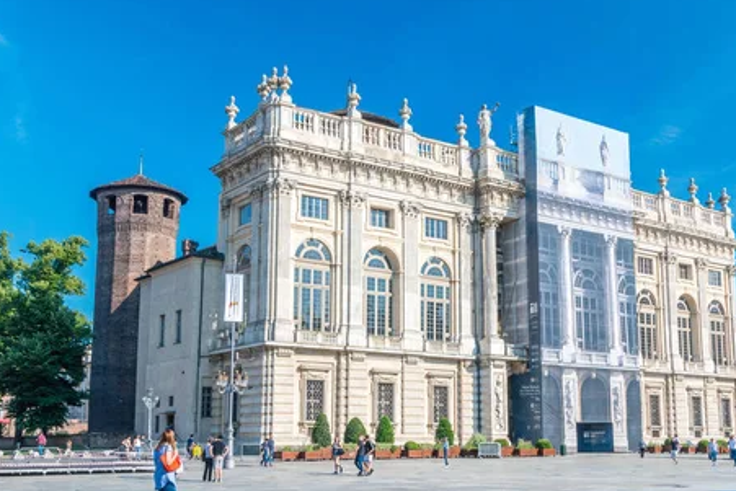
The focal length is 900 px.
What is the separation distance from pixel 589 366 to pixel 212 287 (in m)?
23.9

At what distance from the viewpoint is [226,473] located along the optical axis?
109 ft

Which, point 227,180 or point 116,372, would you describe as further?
point 116,372

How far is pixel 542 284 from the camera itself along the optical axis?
180 feet

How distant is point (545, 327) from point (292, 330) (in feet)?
54.4

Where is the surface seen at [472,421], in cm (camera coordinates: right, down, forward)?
(605, 1022, 5191)

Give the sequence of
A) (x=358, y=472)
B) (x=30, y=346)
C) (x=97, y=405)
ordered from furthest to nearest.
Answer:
1. (x=97, y=405)
2. (x=30, y=346)
3. (x=358, y=472)

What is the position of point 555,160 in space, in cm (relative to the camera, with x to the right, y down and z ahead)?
(1207, -546, 5779)

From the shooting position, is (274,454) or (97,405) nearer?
(274,454)

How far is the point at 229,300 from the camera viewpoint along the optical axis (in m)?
43.2

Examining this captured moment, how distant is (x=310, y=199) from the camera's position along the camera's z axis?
162 feet

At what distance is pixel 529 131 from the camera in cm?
5717

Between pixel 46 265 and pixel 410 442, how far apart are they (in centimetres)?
2587

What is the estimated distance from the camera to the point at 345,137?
50673 millimetres

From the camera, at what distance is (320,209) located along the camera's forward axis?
4967cm

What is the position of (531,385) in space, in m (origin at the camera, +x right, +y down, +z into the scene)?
(9.85, 8.47, 53.94)

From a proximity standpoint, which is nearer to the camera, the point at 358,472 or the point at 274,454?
the point at 358,472

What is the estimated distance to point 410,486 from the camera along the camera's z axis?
85.4 feet

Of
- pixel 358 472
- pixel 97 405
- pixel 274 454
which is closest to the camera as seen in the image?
pixel 358 472

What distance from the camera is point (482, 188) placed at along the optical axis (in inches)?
2165

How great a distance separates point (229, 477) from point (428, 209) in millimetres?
25559

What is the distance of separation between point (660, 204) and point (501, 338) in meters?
20.6

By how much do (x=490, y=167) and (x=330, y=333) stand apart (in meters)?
15.4
